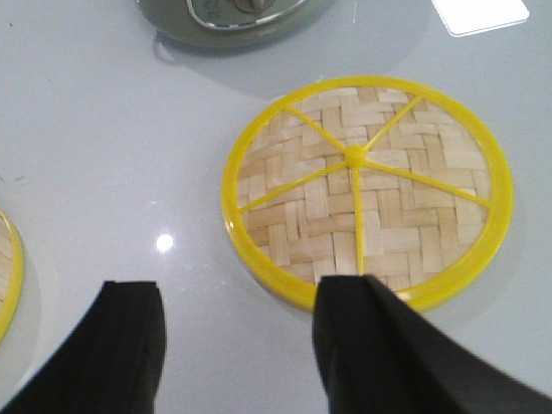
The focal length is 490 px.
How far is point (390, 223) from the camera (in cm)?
35.3
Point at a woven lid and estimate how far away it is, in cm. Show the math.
Position in the image: (363, 174)
Opposite edges: (222, 193), (511, 193)
Size in pixels = 511 - 222 = 289 px
True size: about 21.5 cm
Distance from the camera = focal length * true size / size in pixels = 490 * 21.5 / 289 = 36.5 cm
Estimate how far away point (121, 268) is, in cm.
41.6
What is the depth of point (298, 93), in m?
0.454
